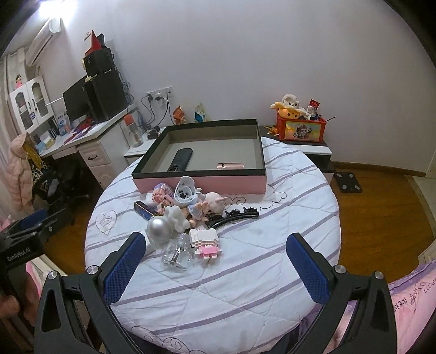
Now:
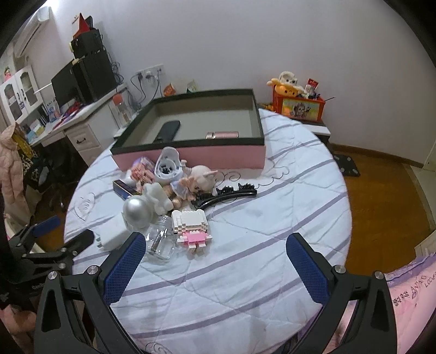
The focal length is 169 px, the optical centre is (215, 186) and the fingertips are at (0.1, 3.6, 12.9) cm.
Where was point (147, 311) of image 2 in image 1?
[166, 310]
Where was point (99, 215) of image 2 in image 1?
[122, 231]
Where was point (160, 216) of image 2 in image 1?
[179, 233]
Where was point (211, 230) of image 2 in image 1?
[221, 245]
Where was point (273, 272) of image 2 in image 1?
[271, 278]
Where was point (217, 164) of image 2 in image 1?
[226, 190]
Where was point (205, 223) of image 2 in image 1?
[216, 239]
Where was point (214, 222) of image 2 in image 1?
[224, 238]
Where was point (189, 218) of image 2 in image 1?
[204, 235]
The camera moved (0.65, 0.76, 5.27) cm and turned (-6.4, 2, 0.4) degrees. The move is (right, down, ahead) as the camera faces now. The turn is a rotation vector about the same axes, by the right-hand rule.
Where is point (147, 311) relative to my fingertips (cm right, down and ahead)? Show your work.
In image 1: (166, 310)
Lens distortion: large, but it mostly cancels out here
With the camera's turn undone = (166, 310) rotated by (6.4, -2, -0.4) degrees = (164, 284)
Shift in y = 284 − 311 = -27 px
Pixels from centre = 284 − 186 = 98 px
Depth = (focal length × move down − pixels from centre × move ahead) / shift = (169 × 0.76 − 98 × 5.27) / (-27) = (128.44 − 516.46) / (-27) = -388.02 / (-27) = 14.4 cm
Right of the camera ≈ -7.9 cm
Down from the camera ≈ 14.5 cm
Offset = (right, down, depth) − fingertips = (-7.9, 14.5, 14.4) − (0.1, 3.6, 12.9) = (-8.0, 10.9, 1.5) cm
Between the fingers? no
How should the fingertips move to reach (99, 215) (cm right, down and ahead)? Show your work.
In image 1: (122, 231)
Lens distortion: too large to triangulate
Estimated depth ≈ 24.5 cm
Right of the camera ≈ -20.4 cm
Down from the camera ≈ 5.1 cm
Offset = (right, down, depth) − fingertips = (-20.4, 5.1, 24.5) − (0.1, 3.6, 12.9) = (-20.5, 1.5, 11.6) cm
Between the fingers? no
